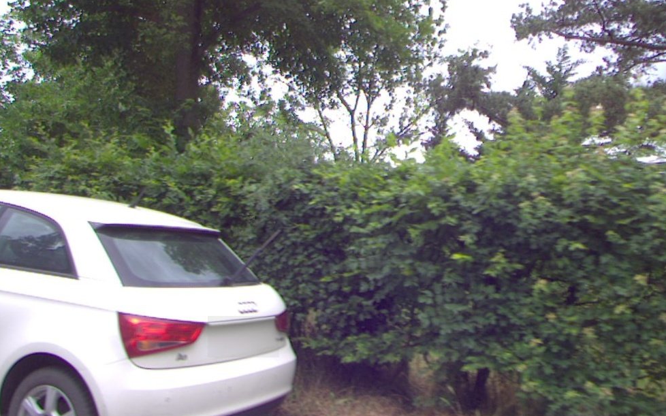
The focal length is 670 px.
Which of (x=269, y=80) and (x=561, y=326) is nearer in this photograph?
(x=561, y=326)

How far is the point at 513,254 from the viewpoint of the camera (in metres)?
4.12

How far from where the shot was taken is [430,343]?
4439mm

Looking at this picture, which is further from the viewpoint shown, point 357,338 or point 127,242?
point 357,338

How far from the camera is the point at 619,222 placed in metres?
3.78

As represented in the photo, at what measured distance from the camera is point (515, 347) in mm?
4016

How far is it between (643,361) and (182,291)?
2.61m

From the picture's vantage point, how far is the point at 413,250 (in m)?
4.58

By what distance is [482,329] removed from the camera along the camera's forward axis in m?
4.15

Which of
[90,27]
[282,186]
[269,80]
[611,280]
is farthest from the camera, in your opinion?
[269,80]

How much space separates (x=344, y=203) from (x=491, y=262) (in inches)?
49.0

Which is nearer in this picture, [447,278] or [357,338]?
[447,278]

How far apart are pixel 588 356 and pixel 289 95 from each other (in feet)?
55.3

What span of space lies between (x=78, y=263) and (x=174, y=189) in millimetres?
2008

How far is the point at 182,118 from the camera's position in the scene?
945cm

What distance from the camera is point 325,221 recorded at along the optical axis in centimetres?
506

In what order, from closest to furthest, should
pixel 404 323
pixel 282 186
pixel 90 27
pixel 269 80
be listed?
1. pixel 404 323
2. pixel 282 186
3. pixel 90 27
4. pixel 269 80

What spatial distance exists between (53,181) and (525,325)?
4.82 metres

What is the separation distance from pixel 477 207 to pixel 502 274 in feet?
1.49

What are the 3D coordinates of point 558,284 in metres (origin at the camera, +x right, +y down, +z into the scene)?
(1.65, 0.54, 4.75)

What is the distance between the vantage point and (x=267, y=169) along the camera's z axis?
5443 millimetres

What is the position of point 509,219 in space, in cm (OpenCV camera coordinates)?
(110, 7, 410)

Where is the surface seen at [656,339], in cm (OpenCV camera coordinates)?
(182, 71, 361)
